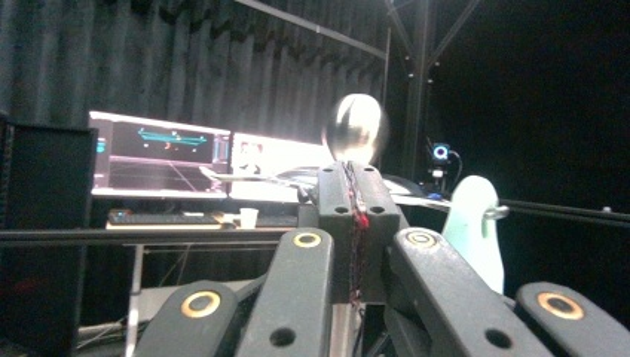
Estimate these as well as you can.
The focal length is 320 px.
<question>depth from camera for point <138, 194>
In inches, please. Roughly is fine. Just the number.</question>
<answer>56</answer>
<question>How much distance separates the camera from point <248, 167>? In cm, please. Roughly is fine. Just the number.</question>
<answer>169</answer>
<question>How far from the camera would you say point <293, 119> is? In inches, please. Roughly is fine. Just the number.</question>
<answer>89</answer>
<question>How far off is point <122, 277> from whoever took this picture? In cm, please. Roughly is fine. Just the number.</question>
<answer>186</answer>
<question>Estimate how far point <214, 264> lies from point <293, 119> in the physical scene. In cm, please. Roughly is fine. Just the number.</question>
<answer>108</answer>
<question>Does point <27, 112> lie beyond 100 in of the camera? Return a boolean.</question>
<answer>False</answer>
